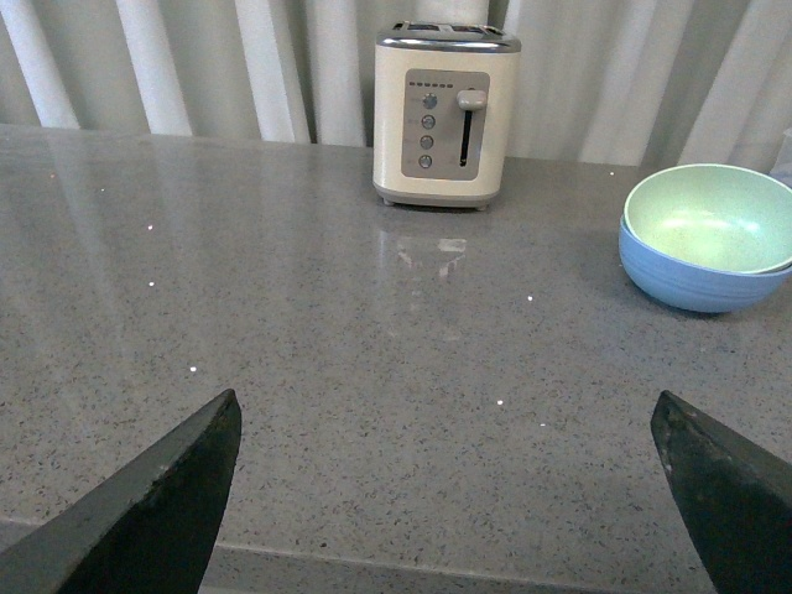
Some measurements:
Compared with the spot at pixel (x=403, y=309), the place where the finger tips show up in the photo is lower.
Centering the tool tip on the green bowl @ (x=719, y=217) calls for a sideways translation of 0.280 meters to the right.
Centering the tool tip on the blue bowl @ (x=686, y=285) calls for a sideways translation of 0.222 meters to the right.
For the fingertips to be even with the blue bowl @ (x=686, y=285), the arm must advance 0.266 meters.
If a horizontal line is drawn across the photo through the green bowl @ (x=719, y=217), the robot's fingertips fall below it.
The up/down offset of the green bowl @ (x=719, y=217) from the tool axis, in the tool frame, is 0.081 meters down.
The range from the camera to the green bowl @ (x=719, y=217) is 0.435 meters.
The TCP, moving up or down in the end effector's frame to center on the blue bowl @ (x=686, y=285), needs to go 0.112 meters down.
